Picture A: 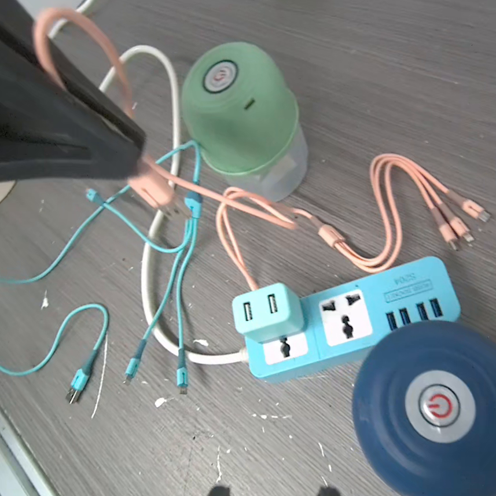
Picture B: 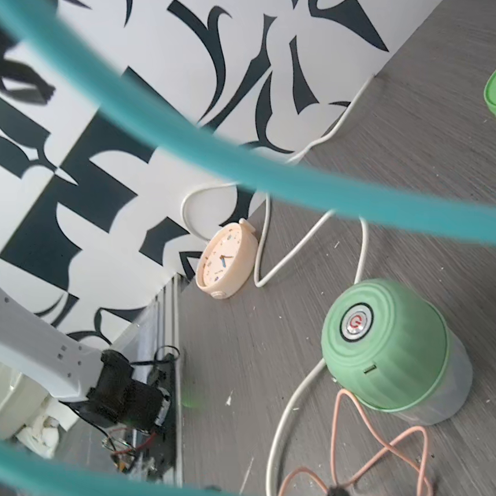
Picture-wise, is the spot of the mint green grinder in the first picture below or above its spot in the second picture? Above
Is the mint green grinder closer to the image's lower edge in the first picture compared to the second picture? No
